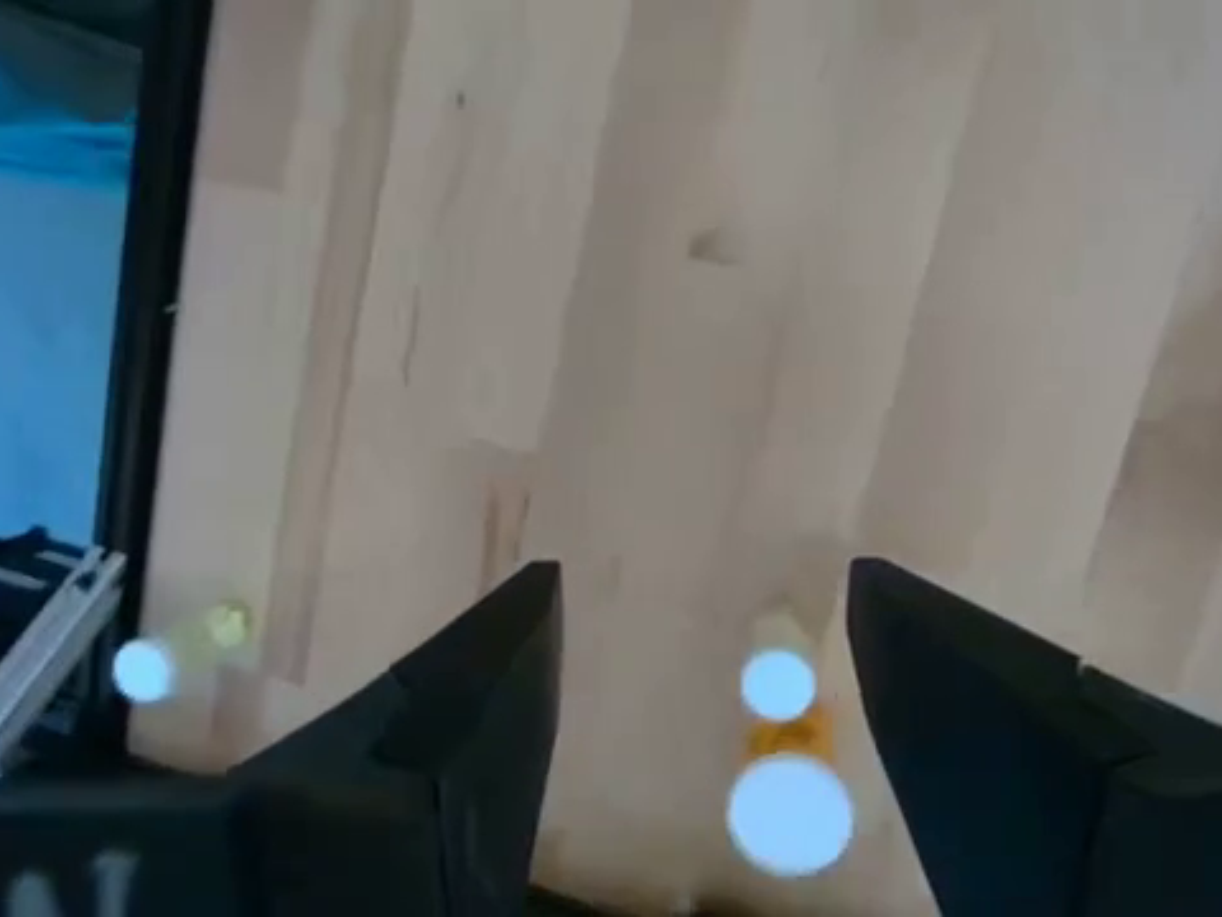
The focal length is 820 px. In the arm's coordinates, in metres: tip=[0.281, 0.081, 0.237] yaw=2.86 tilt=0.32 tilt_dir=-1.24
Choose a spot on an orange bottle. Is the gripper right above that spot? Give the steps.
Orange bottle: at (782, 803)
Spot straight below the gripper: (766, 437)
Error right in the picture ≈ 0.011 m
Error up in the picture ≈ -0.128 m
Picture right, in the arm's axes = (cos(yaw), sin(yaw)) = (cos(2.86), sin(2.86)) = (-0.961, 0.278)
Picture up, in the arm's axes = (-sin(yaw), cos(yaw)) = (-0.278, -0.961)
Move = error right × picture right + error up × picture up = 0.011 × (-0.961, 0.278) + (-0.128) × (-0.278, -0.961) = (0.025, 0.126) m
Target = tip + move = (0.281, 0.081) + (0.025, 0.126) = (0.306, 0.207) m
Length of the move = √(0.025² + 0.126²) = 0.128 m
Lined up (within 0.02 m)? 0.128 ≥ 0.02, so no
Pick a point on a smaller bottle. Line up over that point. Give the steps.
Smaller bottle: at (775, 686)
Spot straight below the gripper: (766, 437)
Error right in the picture ≈ 0.007 m
Error up in the picture ≈ -0.086 m
Picture right, in the arm's axes = (cos(yaw), sin(yaw)) = (cos(2.86), sin(2.86)) = (-0.961, 0.278)
Picture up, in the arm's axes = (-sin(yaw), cos(yaw)) = (-0.278, -0.961)
Move = error right × picture right + error up × picture up = 0.007 × (-0.961, 0.278) + (-0.086) × (-0.278, -0.961) = (0.017, 0.085) m
Target = tip + move = (0.281, 0.081) + (0.017, 0.085) = (0.298, 0.166) m
Length of the move = √(0.017² + 0.085²) = 0.087 m
Already lined up (within 0.02 m)? 0.087 ≥ 0.02, so no
